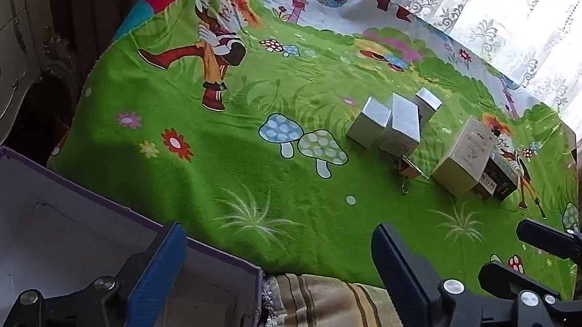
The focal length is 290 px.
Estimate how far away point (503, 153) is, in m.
0.452
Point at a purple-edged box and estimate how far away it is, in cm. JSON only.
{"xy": [69, 245], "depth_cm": 26.9}
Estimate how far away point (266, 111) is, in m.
0.339
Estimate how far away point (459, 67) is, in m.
0.600
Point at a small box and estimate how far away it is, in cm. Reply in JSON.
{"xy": [373, 116], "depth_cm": 31.9}
